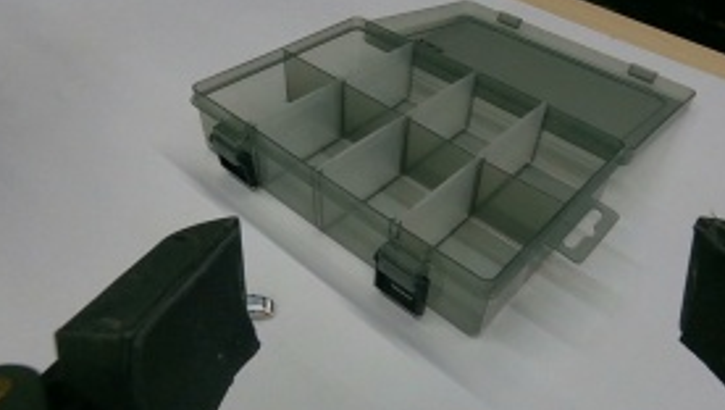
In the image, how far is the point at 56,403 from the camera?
0.067m

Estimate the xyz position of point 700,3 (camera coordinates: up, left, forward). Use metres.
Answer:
(0.638, -1.069, 1.712)

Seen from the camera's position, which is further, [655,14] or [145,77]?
[655,14]

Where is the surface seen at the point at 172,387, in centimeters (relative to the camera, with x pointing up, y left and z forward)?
(-2.3, 2.4, 7.4)

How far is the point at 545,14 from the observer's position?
19.26 inches

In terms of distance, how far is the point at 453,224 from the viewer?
29.0cm

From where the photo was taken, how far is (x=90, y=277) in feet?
0.897

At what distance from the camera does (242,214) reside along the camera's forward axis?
304mm

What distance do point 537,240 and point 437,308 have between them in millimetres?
54

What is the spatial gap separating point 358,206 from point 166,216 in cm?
11.1

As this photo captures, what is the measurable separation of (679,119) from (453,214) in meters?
0.204

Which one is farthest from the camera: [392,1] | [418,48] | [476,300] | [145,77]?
[392,1]

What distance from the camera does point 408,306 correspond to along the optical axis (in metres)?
0.252

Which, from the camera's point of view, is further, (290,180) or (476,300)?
(290,180)

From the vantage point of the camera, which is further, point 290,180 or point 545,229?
point 290,180

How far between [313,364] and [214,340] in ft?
0.530

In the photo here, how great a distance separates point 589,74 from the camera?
15.94 inches

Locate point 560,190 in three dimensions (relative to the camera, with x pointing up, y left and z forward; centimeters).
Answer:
(0.8, -11.4, 31.8)

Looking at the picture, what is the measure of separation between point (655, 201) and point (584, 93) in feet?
0.343

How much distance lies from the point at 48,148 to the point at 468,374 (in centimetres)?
26.6

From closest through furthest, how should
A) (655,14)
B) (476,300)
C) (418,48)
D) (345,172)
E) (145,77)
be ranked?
(476,300)
(345,172)
(418,48)
(145,77)
(655,14)

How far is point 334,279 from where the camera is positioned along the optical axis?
273 millimetres

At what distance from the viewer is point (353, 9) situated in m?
0.484
